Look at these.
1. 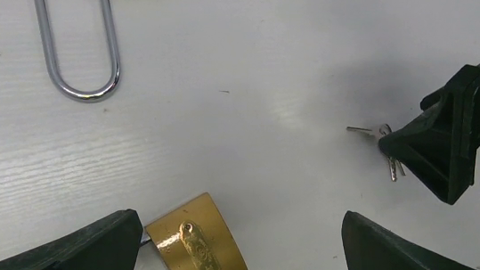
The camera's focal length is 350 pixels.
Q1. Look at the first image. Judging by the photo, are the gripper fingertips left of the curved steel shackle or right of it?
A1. right

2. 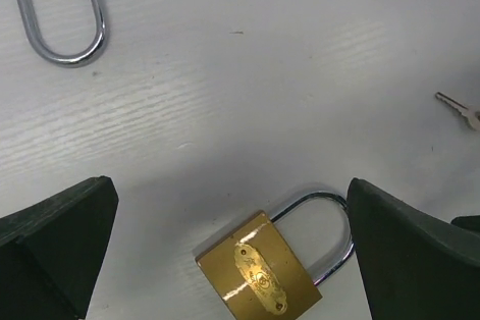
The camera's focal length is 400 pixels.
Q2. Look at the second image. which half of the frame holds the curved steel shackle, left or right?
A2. left

